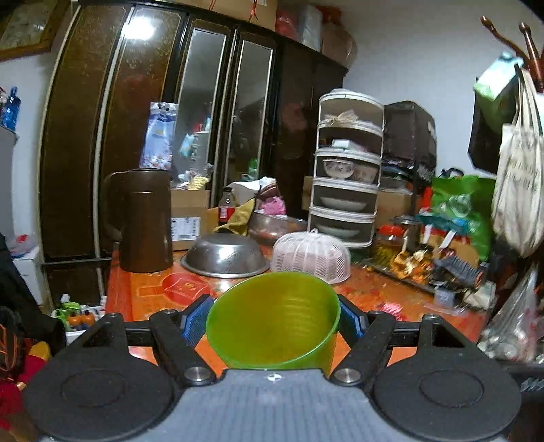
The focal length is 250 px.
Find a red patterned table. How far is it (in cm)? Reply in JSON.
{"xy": [150, 289], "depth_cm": 48.5}
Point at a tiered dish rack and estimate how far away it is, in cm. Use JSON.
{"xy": [347, 170], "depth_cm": 73.2}
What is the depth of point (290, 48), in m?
1.271
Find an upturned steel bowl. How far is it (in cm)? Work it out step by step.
Pixel: (224, 253)
Endpoints: (184, 255), (263, 255)
Size in pixels = 263 - 184 = 79 px
Real size: about 21.5 cm
Distance = focal length * real size / size in pixels = 250 * 21.5 / 79 = 68.0 cm
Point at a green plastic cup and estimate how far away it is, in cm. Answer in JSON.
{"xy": [274, 321], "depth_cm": 16.5}
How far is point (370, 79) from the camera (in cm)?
146.1
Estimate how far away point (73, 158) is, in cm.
82.7
